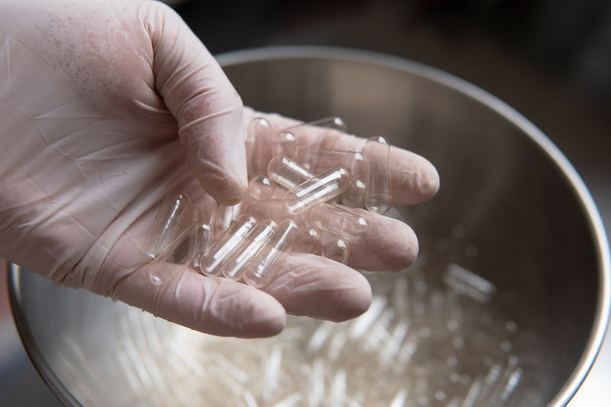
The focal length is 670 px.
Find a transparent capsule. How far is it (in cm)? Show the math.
Position in the image: (377, 175)
Edges: (376, 136), (379, 213)
Size in pixels = √((379 − 376)² + (213 − 136)²) = 77 px
True size ≈ 2.1 cm
Distance from the camera = focal length × true size ÷ size in pixels = 670 × 2.1 ÷ 77 = 18.3 cm
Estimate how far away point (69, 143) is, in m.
0.18
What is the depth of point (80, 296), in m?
0.20
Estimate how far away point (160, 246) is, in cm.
17.8
